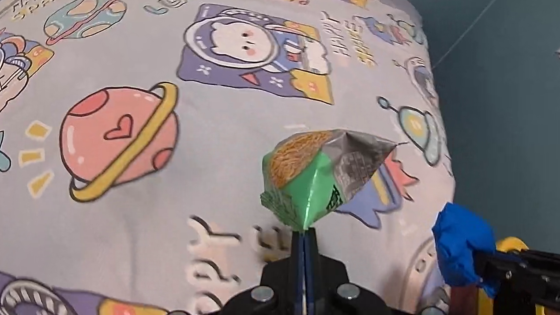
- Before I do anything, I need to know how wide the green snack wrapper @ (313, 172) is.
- 5.8 centimeters
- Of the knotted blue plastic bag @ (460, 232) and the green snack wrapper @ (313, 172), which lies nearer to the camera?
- The green snack wrapper
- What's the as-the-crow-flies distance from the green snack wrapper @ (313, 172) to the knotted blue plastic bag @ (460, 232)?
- 12.7 centimeters
